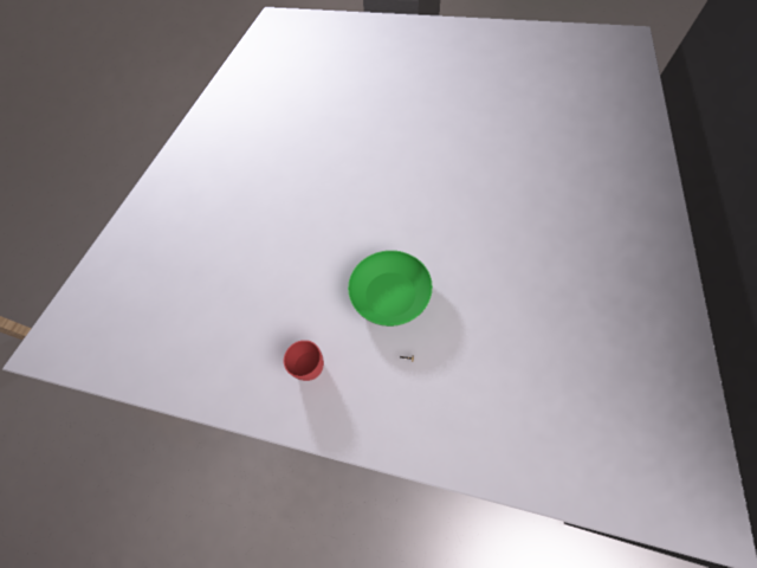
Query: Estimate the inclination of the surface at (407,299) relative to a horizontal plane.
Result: around 1 degree
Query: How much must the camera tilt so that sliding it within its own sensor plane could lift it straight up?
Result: around 61 degrees
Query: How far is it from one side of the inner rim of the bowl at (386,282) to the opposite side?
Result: around 13 cm
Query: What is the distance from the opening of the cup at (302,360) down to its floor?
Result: around 4 cm
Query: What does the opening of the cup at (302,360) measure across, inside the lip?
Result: around 5 cm
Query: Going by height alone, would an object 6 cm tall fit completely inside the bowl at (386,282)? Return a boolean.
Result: false
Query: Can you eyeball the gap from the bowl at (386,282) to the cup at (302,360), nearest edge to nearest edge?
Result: around 8 cm
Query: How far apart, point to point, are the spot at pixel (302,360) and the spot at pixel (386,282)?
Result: around 18 cm
